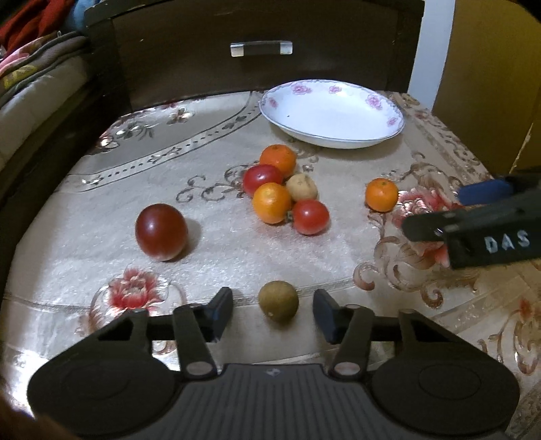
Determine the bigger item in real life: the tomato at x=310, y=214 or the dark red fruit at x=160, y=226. dark red fruit
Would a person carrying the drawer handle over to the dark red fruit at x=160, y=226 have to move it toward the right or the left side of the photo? left
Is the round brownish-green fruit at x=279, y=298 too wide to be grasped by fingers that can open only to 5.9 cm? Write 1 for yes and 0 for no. 0
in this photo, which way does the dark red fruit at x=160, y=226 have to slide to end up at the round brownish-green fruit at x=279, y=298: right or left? right
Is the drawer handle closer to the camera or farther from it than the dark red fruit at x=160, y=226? farther
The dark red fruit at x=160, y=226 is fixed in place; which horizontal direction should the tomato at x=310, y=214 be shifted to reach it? left
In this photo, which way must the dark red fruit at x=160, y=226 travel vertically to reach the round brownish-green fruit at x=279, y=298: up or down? down
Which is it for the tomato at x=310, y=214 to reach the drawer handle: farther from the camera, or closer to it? farther
